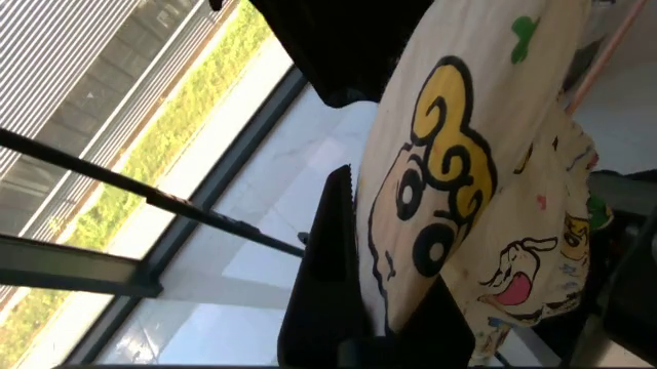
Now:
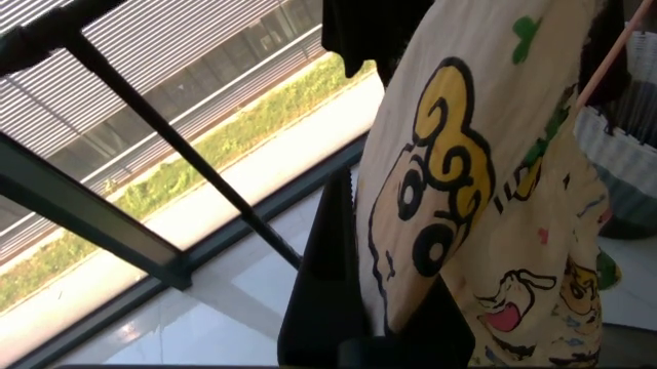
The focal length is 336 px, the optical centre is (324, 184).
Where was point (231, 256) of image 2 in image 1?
[193, 247]
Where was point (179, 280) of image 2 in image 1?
[150, 290]
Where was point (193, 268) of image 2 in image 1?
[158, 272]
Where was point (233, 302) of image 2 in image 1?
[210, 289]
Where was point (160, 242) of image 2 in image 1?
[112, 259]
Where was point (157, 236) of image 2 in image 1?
[106, 254]
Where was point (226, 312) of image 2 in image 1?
[206, 300]
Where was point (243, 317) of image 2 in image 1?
[224, 299]
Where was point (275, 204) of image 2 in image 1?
[218, 180]
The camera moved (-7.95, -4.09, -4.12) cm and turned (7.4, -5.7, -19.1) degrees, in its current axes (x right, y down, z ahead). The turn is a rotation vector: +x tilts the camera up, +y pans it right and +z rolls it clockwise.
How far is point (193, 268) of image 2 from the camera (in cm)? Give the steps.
Same point in image 1: (158, 272)
Lens distortion: small
Without the rotation = (158, 272) rotated by (-7.4, 5.7, 19.1) degrees = (167, 260)
Parallax in x = 167 - 193 = -26 px
Pixels from centre = 167 - 324 = -157 px
Depth = (focal length · move right - pixels from centre · move ahead) / parallax = (336 · (-7.95) - (-157) · (-4.12)) / (-26) = (-2671.2 - 646.84) / (-26) = -3318.04 / (-26) = 127.6 cm
